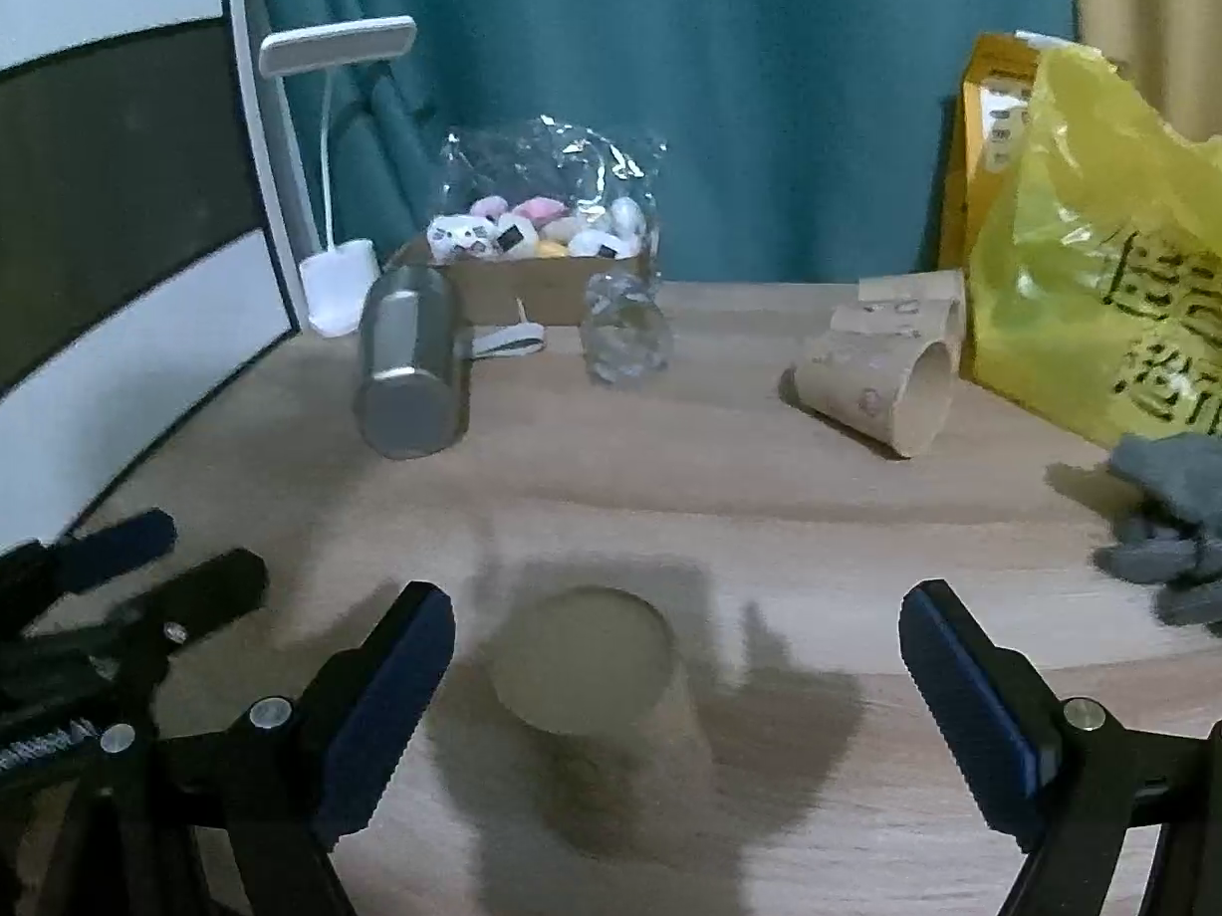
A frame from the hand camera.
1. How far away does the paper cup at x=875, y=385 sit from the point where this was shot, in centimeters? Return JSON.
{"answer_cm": 32.8}
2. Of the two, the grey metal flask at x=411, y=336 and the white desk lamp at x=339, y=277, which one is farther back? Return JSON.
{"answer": "white desk lamp"}
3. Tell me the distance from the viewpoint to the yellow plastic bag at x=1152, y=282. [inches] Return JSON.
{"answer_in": 12.0}
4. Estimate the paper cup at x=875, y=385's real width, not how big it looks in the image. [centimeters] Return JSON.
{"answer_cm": 5.9}
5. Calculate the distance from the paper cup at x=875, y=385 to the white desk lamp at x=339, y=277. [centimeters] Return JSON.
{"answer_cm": 53.7}
